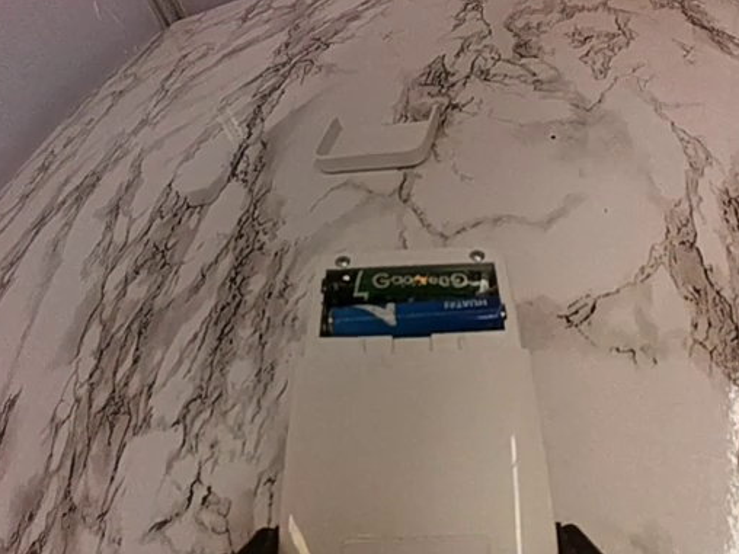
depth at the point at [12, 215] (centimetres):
37.7
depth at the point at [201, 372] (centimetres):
17.6
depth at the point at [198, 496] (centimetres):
14.3
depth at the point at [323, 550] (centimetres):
8.2
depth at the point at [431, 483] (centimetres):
8.9
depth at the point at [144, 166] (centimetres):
31.5
